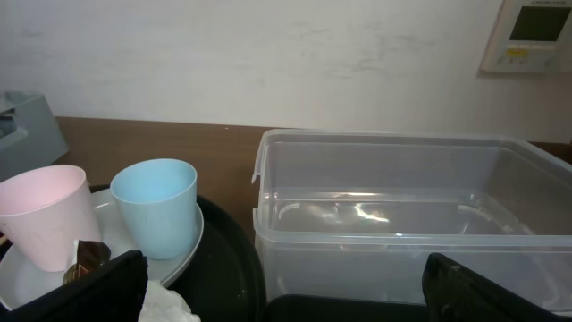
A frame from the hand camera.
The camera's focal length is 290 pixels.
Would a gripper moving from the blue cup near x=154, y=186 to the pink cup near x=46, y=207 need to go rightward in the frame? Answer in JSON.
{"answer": "no"}
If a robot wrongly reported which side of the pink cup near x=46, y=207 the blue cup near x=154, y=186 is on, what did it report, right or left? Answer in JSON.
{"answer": "left"}
